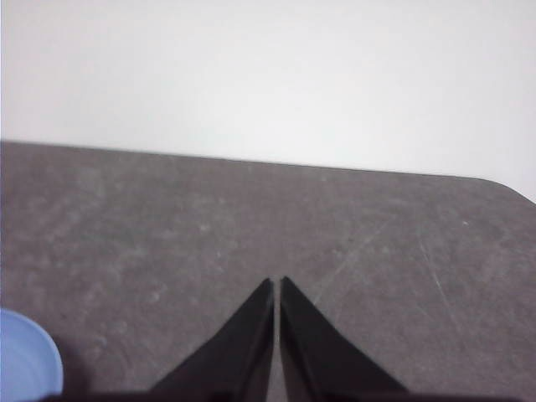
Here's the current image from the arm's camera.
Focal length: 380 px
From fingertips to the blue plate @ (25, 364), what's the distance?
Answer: 23.4 cm
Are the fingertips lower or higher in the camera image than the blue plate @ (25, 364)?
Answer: higher
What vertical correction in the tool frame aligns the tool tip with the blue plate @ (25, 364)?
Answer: down by 12.7 cm
